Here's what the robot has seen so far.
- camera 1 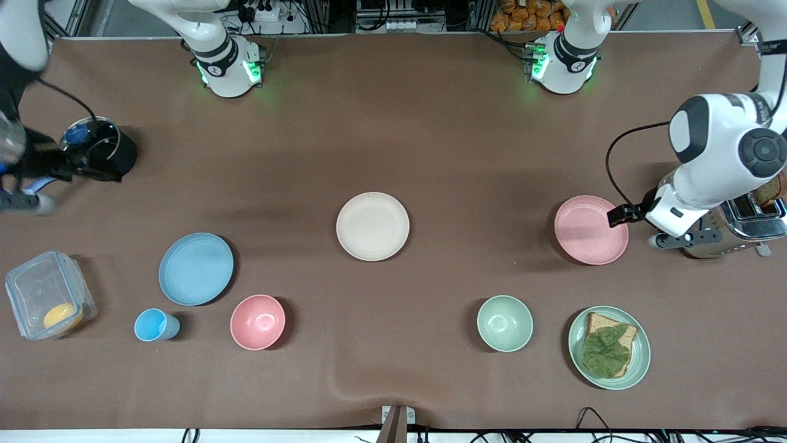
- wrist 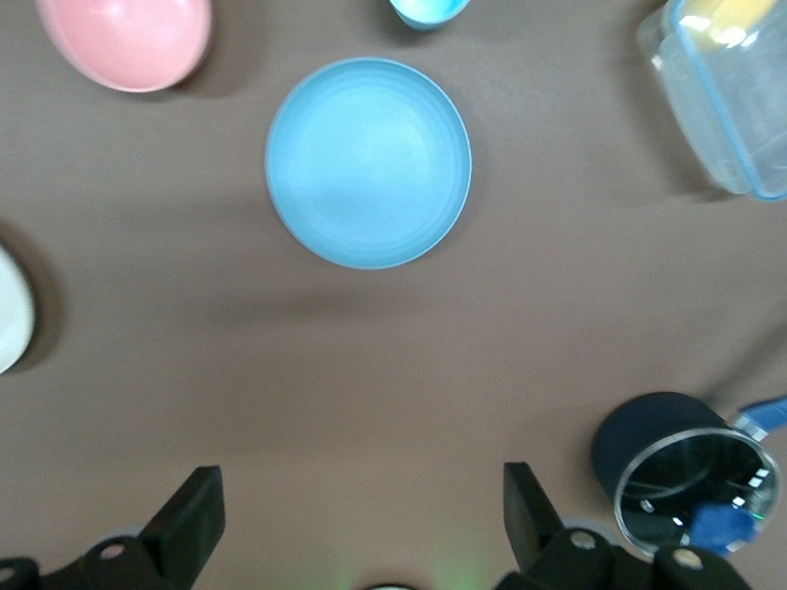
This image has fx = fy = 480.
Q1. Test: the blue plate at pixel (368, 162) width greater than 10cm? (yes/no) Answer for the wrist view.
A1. Yes.

